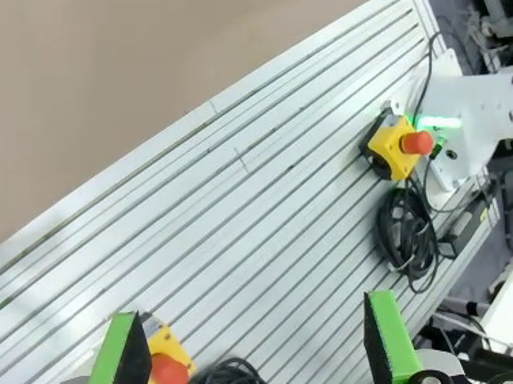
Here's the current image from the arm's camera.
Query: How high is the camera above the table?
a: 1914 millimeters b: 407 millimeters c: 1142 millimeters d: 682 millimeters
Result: b
